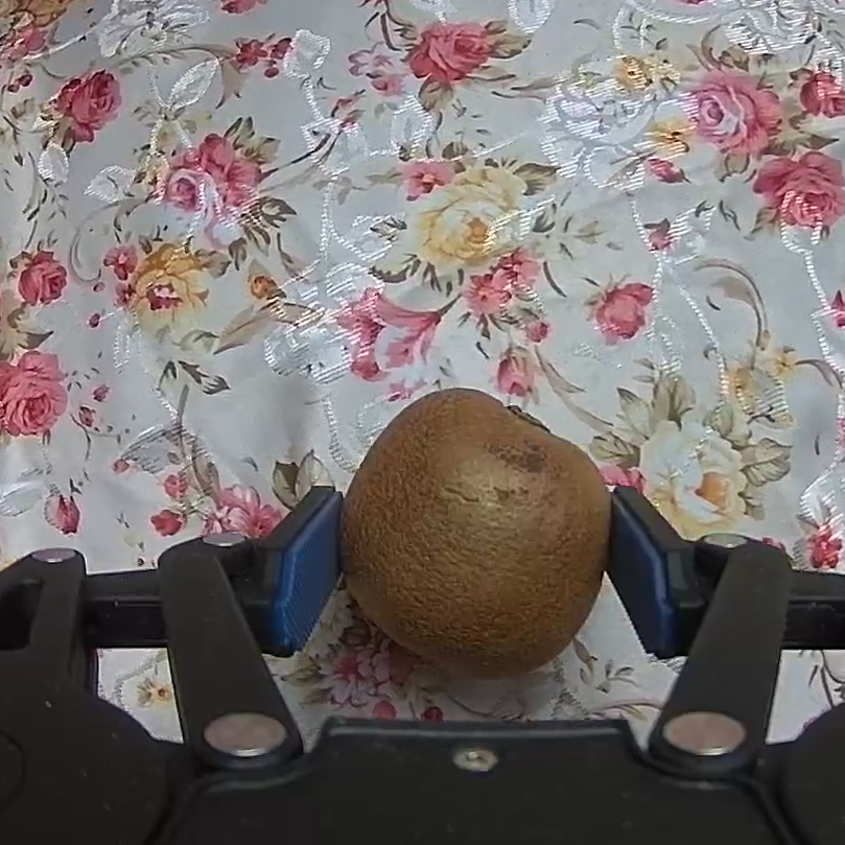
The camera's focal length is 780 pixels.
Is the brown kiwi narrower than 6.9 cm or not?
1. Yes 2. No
1
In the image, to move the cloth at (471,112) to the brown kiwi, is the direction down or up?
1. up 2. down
2
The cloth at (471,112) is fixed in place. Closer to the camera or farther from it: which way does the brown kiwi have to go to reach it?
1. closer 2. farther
2
